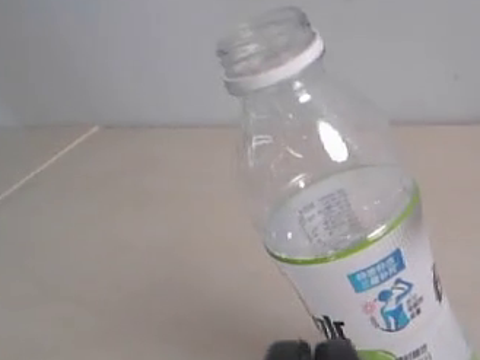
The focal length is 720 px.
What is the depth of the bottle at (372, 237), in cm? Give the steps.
True span ≈ 6.0 cm
Opposite edges: (286, 276), (422, 216)
Apparent span = sqrt((422 - 286)^2 + (276 - 216)^2) = 149 px
Depth = focal length * true span / apparent span = 720 * 6.0 / 149 = 29.0 cm
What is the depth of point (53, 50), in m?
0.847
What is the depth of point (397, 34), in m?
0.579
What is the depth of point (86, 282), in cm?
62.7
